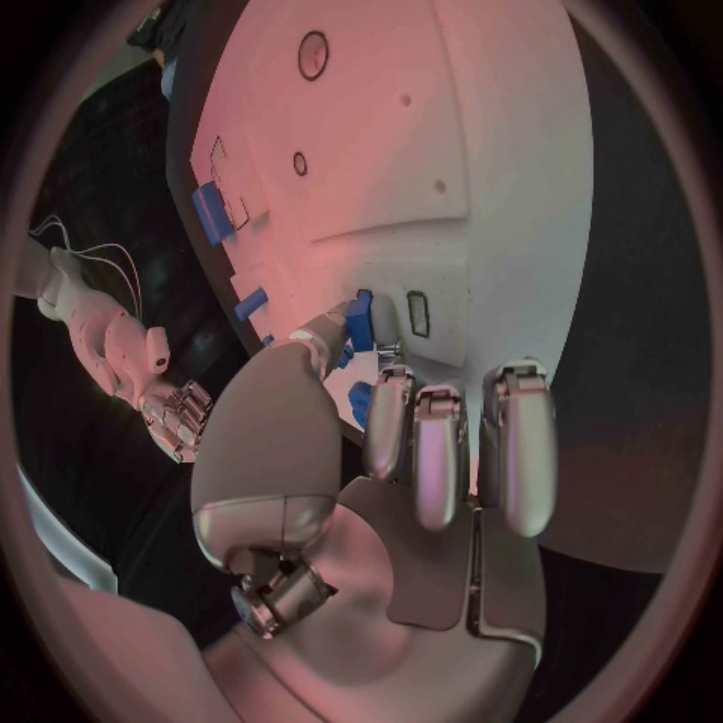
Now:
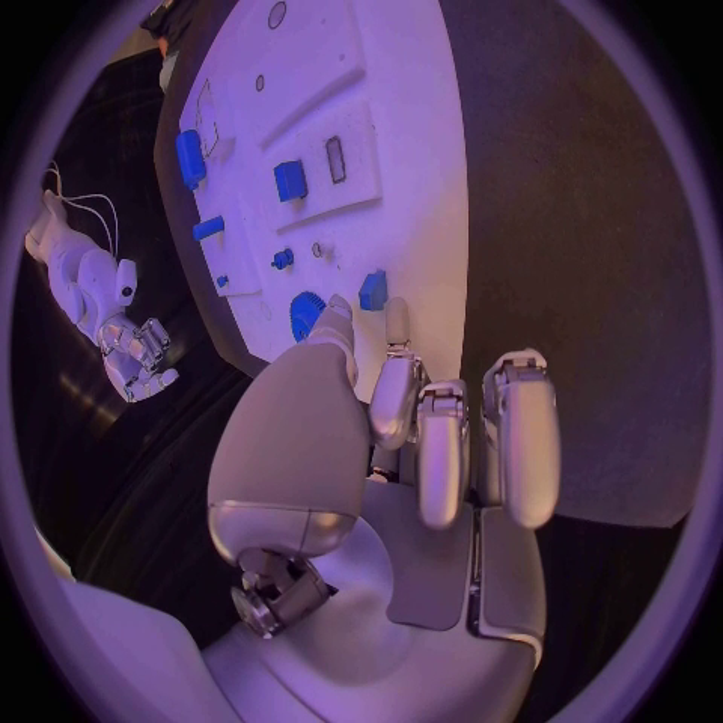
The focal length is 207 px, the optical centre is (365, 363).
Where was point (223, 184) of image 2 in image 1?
[259, 250]
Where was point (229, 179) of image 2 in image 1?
[267, 250]
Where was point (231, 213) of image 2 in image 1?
[273, 285]
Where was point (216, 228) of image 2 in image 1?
[258, 302]
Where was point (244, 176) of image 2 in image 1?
[287, 257]
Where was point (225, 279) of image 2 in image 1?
[270, 339]
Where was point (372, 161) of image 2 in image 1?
[460, 334]
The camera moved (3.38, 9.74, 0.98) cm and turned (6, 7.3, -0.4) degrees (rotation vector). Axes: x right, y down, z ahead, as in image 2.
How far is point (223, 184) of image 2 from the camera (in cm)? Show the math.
Match in image 1: (259, 250)
Lens distortion: too large to triangulate
Estimated depth ≈ 18.3 cm
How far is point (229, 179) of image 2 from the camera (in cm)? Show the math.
Match in image 1: (267, 250)
Lens distortion: too large to triangulate
Estimated depth ≈ 17.4 cm
